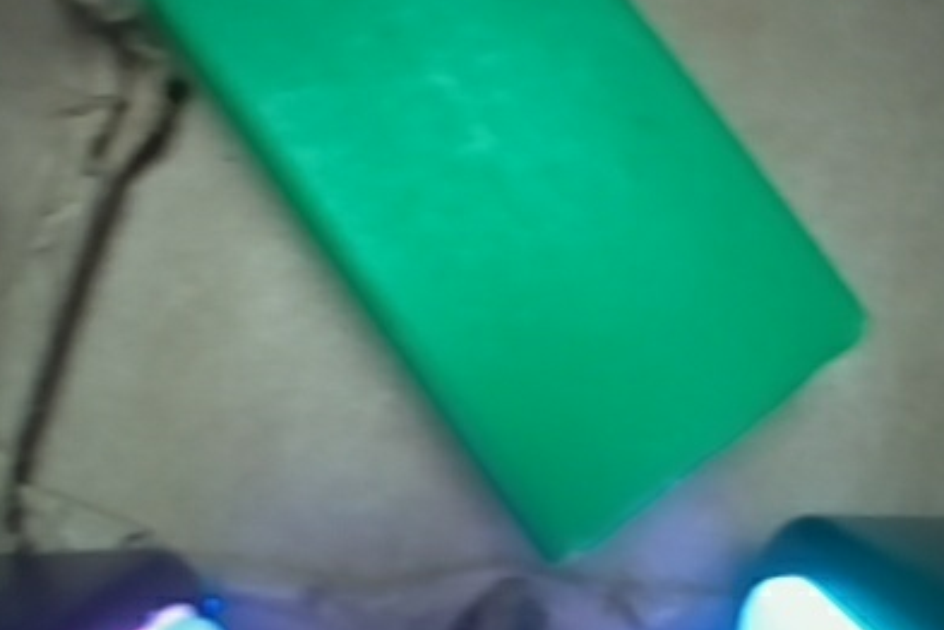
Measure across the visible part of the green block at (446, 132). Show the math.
Real size ≈ 2.9 cm
Endpoints: (312, 231), (628, 0)
Size in the image = sqrt((628 - 312)^2 + (231 - 0)^2) = 391 px
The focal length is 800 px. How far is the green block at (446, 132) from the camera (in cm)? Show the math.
Depth = focal length * real size / size in the image = 800 * 2.9 / 391 = 5.9 cm
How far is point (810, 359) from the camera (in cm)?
5.7
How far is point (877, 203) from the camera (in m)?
0.073
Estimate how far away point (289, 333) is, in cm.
6.9
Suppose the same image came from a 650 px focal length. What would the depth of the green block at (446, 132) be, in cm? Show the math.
Depth = focal length * real size / size in the image = 650 * 2.9 / 391 = 4.8 cm
